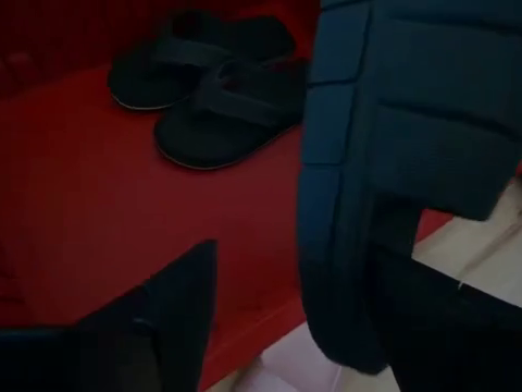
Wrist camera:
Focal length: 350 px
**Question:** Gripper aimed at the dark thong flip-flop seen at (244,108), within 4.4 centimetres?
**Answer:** yes

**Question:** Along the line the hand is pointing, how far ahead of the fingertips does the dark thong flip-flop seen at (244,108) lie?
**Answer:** 37.4 centimetres

